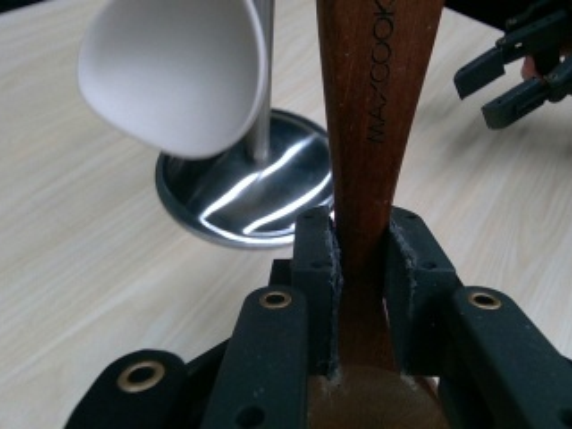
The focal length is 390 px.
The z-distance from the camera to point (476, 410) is 6 cm.
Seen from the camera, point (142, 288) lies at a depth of 24 cm.
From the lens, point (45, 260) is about 25 cm away.
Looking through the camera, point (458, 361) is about 7 cm away.
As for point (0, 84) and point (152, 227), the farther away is point (0, 84).
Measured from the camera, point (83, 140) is 32 cm away.
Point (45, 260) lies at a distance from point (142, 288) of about 6 cm.
